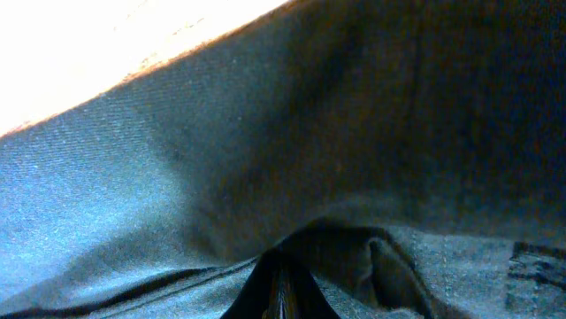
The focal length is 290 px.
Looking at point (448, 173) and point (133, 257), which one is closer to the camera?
point (448, 173)

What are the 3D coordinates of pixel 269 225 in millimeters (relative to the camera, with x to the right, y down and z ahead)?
(-3, 19, 81)

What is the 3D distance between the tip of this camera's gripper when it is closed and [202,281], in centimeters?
2.9

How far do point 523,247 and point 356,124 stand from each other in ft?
0.170

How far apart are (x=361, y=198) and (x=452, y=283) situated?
0.036 metres

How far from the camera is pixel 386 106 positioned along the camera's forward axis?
0.060 meters

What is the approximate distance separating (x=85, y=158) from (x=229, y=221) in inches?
1.75

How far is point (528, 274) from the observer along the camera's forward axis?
71 mm

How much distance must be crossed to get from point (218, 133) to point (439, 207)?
0.055m

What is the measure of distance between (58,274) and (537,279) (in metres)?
0.158

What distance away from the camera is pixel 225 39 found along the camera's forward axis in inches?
2.35

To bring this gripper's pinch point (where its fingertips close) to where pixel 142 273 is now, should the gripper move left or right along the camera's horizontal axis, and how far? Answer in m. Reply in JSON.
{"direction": "left", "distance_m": 0.049}

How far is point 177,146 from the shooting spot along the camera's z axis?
75mm

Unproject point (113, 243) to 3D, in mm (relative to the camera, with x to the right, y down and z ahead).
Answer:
(-58, 30, 100)

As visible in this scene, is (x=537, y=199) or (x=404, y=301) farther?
(x=404, y=301)

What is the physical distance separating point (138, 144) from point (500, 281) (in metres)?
0.101

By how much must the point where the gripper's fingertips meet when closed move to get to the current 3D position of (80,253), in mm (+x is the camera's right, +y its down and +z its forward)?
(-73, 0, 9)

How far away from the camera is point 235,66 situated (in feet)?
0.204

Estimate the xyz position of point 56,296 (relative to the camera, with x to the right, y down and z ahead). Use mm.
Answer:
(-96, 59, 122)

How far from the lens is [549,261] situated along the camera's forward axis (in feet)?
0.224

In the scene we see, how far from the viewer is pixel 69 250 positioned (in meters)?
0.104

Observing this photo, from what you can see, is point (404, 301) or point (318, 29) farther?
point (404, 301)

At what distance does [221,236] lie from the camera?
88mm

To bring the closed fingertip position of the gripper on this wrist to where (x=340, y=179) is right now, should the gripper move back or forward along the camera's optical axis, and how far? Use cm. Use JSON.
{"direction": "back", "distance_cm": 2.5}

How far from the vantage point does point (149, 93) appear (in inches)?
2.69
